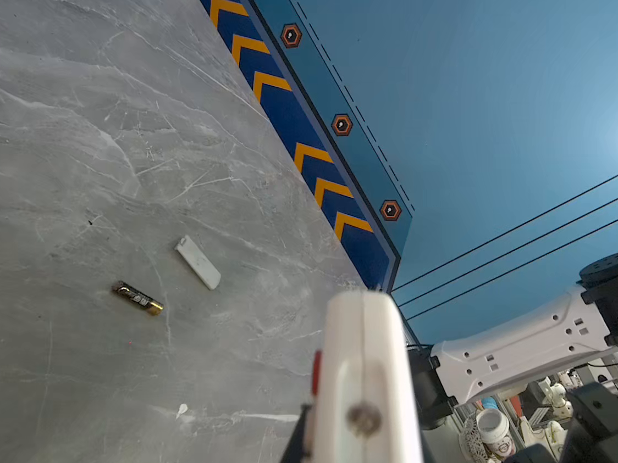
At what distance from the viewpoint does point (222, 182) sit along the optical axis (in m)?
0.532

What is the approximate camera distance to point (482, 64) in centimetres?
63.0

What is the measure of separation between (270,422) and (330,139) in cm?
52.9

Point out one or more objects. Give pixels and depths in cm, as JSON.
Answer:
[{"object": "table", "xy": [13, 119], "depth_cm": 34.1}, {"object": "small white rectangular cover", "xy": [197, 262], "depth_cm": 42.3}]

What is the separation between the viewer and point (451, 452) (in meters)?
0.732

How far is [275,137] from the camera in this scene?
2.385 feet

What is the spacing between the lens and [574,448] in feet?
0.424

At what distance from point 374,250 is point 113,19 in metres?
0.581

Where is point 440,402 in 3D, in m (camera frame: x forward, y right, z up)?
(0.445, 0.162, -0.196)

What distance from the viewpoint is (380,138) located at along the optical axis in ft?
2.422

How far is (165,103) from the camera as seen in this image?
510mm

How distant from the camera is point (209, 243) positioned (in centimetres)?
46.1

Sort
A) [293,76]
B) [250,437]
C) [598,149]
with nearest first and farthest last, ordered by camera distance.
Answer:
1. [250,437]
2. [598,149]
3. [293,76]

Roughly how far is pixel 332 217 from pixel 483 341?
0.454 m

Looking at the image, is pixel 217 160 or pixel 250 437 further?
pixel 217 160

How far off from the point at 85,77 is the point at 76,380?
0.294m

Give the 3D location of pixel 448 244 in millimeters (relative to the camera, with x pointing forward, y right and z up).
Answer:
(745, 294, -24)

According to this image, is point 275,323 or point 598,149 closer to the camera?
point 275,323
